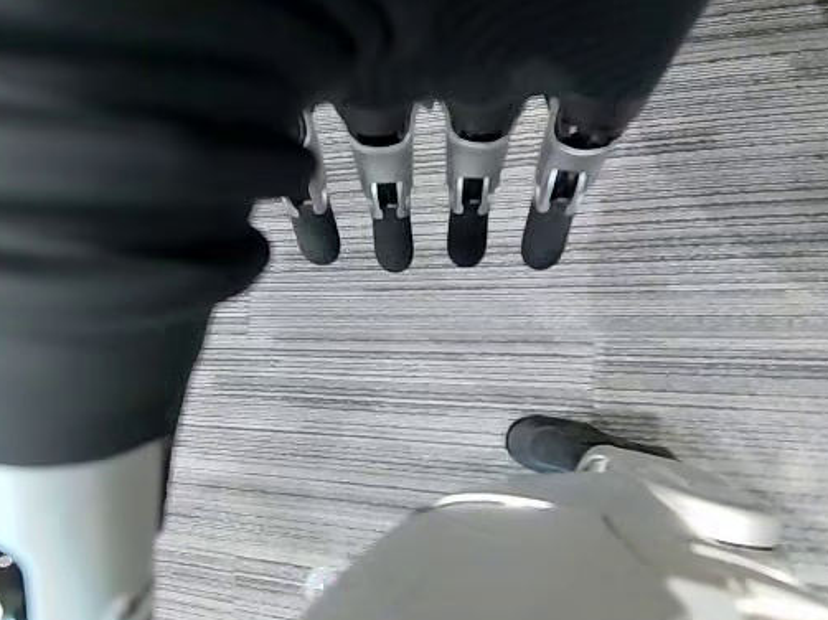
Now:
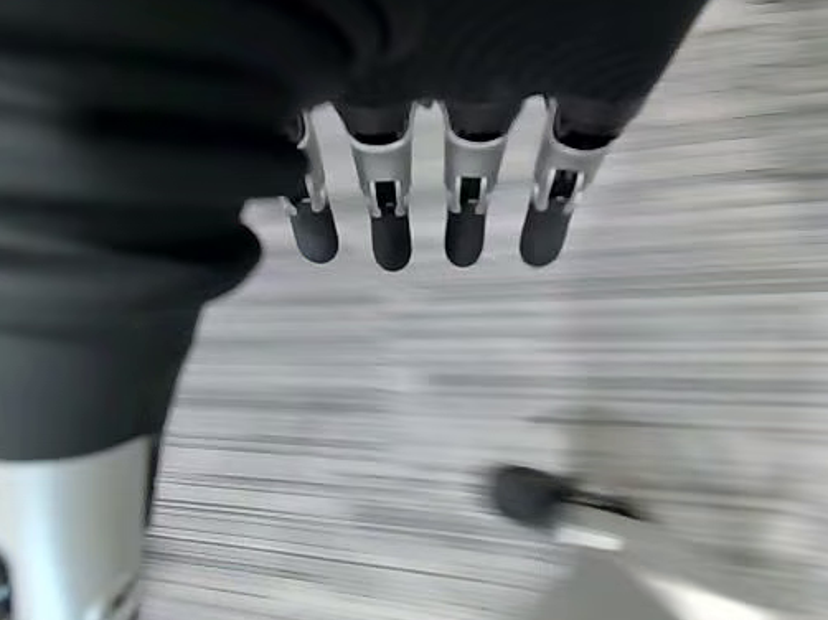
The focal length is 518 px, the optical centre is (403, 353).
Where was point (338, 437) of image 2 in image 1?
[228, 320]
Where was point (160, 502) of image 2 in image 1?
hidden
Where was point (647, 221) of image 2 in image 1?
hidden
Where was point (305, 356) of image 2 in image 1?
hidden
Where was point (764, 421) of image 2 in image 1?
[610, 279]
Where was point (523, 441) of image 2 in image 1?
[392, 313]
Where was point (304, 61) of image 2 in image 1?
on the gripper
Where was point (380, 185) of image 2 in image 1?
on the gripper
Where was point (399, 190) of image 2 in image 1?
on the gripper
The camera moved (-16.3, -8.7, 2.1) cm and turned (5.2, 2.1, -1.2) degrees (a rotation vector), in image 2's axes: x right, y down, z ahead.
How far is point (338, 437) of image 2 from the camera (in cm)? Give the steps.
Match in image 1: (228, 320)
Lens distortion: small
Without the rotation = (228, 320) rotated by (-5.2, -2.1, 1.2) degrees = (207, 363)
Disparity in x = 207 - 338 = -131 px
Pixels from centre = 207 - 403 = -196 px
Depth = (focal length * move right - pixels from centre * move ahead) / disparity = (518 * (-16.3) - (-196) * 2.1) / (-131) = (-8443.4 - (-411.6)) / (-131) = -8031.8 / (-131) = 61.3 cm
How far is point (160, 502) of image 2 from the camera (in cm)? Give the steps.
Match in image 1: hidden, so can't triangulate
Depth ~ 67.8 cm
